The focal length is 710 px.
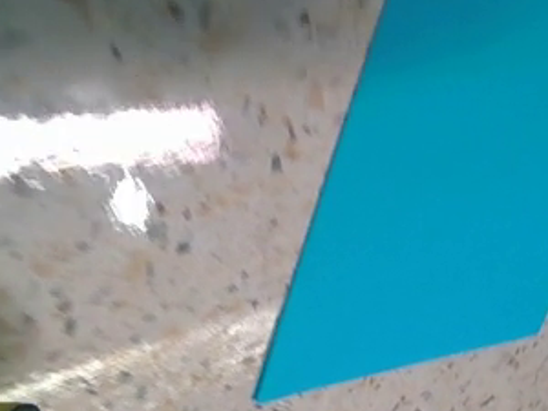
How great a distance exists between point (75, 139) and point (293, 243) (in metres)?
0.045

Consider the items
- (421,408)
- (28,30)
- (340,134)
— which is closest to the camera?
(28,30)

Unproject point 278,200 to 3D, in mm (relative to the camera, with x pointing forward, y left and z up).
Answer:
(115, -1, 1)

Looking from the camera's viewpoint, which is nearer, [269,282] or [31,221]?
[31,221]

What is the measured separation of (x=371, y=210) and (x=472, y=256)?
41mm

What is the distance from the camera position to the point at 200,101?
97 mm

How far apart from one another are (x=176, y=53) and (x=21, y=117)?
0.067 feet

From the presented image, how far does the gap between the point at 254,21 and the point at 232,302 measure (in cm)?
4.9

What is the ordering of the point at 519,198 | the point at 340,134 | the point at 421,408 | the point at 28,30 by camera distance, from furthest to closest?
the point at 421,408 → the point at 519,198 → the point at 340,134 → the point at 28,30

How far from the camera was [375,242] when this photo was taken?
0.135 metres

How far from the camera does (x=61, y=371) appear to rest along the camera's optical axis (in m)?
0.108

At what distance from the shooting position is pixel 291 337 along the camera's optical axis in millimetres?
135

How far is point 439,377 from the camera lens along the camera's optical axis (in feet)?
0.585

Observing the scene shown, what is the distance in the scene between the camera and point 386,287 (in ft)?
0.474

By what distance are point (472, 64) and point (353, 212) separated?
0.112 feet

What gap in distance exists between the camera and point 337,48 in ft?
0.345

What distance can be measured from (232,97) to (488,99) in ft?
0.186

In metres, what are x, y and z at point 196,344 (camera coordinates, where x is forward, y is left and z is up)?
(0.121, 0.013, -0.023)

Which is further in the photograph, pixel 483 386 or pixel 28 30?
pixel 483 386

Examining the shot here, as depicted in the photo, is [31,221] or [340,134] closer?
[31,221]

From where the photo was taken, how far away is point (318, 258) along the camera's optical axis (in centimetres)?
12.8

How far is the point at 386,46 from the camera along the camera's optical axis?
110 millimetres

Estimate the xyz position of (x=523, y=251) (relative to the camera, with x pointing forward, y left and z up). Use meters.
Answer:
(0.170, -0.061, -0.011)
